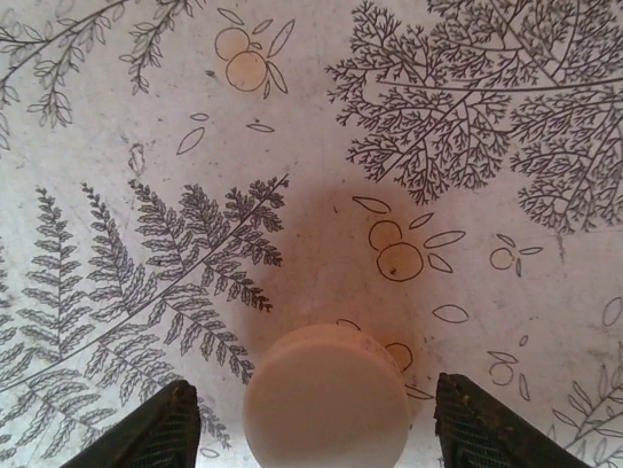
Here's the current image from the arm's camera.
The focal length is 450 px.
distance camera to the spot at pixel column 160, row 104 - 11 centimetres.
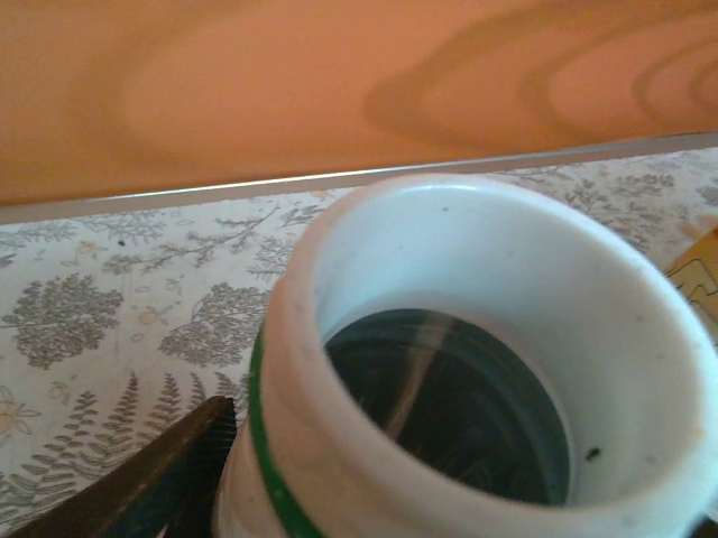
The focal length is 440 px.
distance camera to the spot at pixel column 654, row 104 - 53 centimetres.
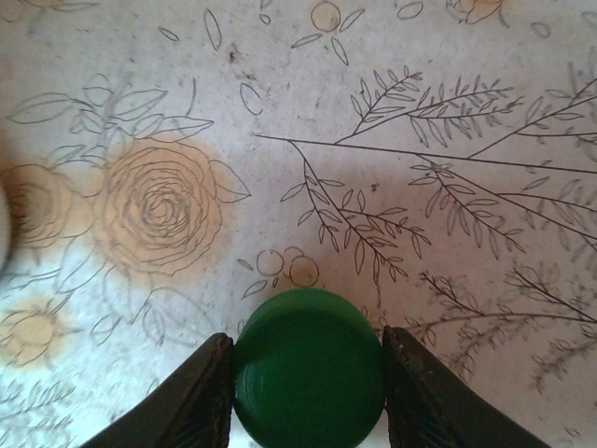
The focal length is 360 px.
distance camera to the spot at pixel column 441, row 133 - 11 centimetres.
